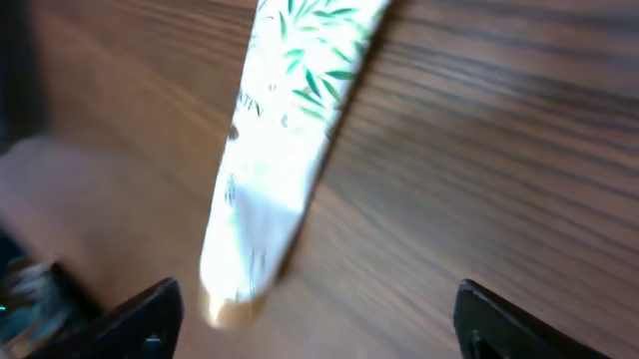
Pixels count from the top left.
Prompt: Of the spot at pixel (119, 291) and the spot at pixel (620, 86), which sits deeper in the scene? Format: JSON
Response: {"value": "spot at pixel (119, 291)"}

Prompt: Please tell me the depth of the spot at pixel (436, 52) as seen from the camera. (in meters) Format: JSON
Response: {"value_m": 0.136}

Prompt: Of the spot at pixel (351, 282) and the spot at pixel (496, 191), which is a longer way from the camera? Format: JSON
Response: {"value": "spot at pixel (351, 282)"}

Prompt: What's the spatial distance between the spot at pixel (177, 269) and the spot at pixel (436, 52) (meters)? Format: JSON
Response: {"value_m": 0.278}

Prompt: So how far is the spot at pixel (620, 86) from the spot at pixel (496, 191) (meters)? Format: JSON
Response: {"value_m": 0.055}

Prompt: What depth would a depth sensor at the camera report for the spot at pixel (177, 269) (meters)? Format: JSON
Response: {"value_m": 0.298}

Prompt: Kindly provide the distance between the spot at pixel (351, 282) and the spot at pixel (119, 291). (in meters) Format: JSON
Response: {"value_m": 0.322}

